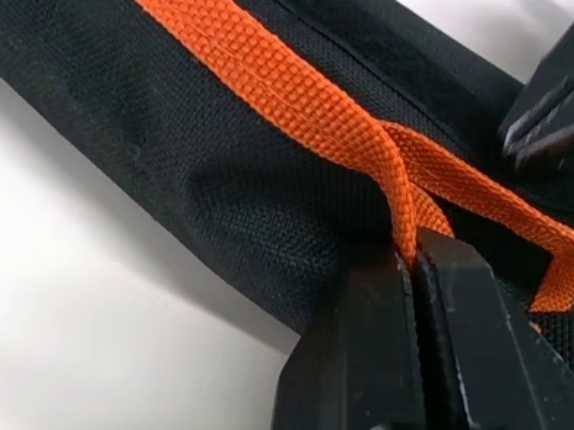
Distance of the spot at (x=234, y=248) relative to the orange binding at (x=253, y=75)? Give it in centimeters.
Answer:
3.1 cm
Judging by depth only, is the spot at (x=472, y=152) nearer to the viewer than the spot at (x=230, y=86)?
Answer:
Nope
i need the depth for the orange binding at (x=253, y=75)
Give it in centimeters.
Answer:
8.9 cm
From where this photo was taken, how far away is the spot at (x=314, y=76)? Give it in centimeters.
Answer:
8.5 cm
Where along the depth axis is the spot at (x=411, y=317), counting from the camera? Give it in centimeters.
Answer:
6.8 cm
Need depth of the spot at (x=259, y=172) from the camera. Give it in centimeters.
Answer:
9.7 cm
How long would a straight line from the spot at (x=230, y=86) to the spot at (x=411, y=317) be? Give it in centimeters.
Answer:
4.7 cm
